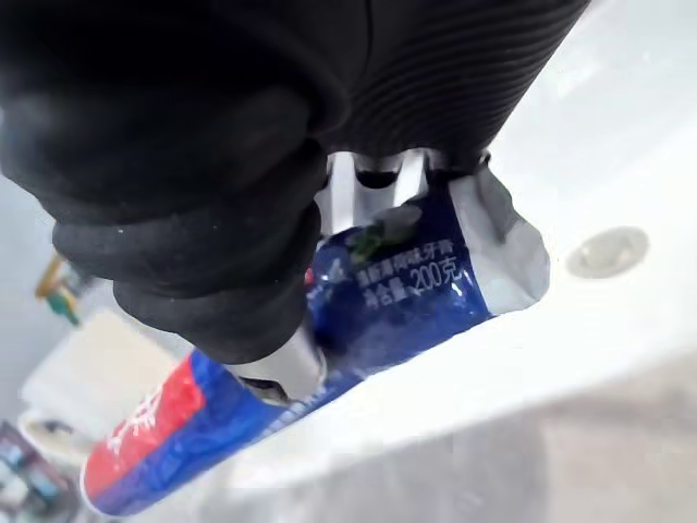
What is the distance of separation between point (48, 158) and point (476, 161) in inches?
3.57

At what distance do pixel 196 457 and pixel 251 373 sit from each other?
0.063 m

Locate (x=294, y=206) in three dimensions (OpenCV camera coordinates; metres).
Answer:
(-0.009, -0.013, 0.061)

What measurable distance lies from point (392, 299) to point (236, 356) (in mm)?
45

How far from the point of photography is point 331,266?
0.098 meters

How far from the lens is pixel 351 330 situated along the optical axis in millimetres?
96

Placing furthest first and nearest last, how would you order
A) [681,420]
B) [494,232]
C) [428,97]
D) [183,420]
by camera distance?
[681,420] > [183,420] > [494,232] > [428,97]

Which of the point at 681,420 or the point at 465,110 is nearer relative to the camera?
the point at 465,110

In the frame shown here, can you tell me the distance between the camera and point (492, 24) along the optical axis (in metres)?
0.051

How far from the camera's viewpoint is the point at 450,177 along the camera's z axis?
9.3 cm

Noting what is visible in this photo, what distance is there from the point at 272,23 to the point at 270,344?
5.6cm

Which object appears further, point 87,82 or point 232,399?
point 232,399

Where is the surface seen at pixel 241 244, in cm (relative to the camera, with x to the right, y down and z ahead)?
(-1.6, -0.5, 5.2)

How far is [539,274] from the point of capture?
9.1 cm

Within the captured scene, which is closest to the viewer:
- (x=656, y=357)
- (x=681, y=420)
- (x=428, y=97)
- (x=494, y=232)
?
(x=428, y=97)

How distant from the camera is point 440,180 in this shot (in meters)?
0.093

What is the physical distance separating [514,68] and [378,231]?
0.159ft

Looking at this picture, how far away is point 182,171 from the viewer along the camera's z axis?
42 mm

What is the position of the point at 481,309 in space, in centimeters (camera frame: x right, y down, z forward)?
(4.0, 1.0, 9.2)

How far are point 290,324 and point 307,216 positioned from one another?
0.024 m

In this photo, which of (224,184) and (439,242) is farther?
(439,242)

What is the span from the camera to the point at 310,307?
96 millimetres

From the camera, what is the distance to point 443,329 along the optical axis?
9.5cm
